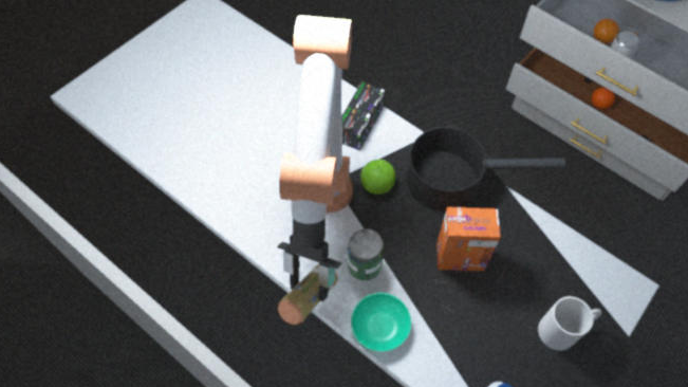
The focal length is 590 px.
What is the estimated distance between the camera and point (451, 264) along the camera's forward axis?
48.81 inches

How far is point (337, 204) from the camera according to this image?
131.0 centimetres

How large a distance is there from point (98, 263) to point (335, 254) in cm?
49.3

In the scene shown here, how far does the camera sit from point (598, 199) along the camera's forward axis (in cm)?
214.7

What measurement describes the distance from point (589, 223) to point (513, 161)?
3.232 feet

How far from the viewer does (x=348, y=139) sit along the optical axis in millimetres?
1399

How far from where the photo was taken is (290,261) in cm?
108.7

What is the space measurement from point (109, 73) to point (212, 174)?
1.388 feet

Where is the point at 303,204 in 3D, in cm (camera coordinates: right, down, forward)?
(-6.6, 1.8, 98.5)

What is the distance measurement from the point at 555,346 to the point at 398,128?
0.619 meters

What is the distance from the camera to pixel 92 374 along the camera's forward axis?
185.4 cm

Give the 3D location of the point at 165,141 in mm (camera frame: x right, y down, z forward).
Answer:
(-424, -124, 1439)

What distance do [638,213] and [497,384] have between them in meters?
1.369

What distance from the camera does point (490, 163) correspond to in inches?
50.62

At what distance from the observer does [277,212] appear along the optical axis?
1339mm

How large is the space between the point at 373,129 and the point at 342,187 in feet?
0.835

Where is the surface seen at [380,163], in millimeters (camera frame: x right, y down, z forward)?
(82, -67, 1317)

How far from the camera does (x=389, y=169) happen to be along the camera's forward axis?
4.310 feet
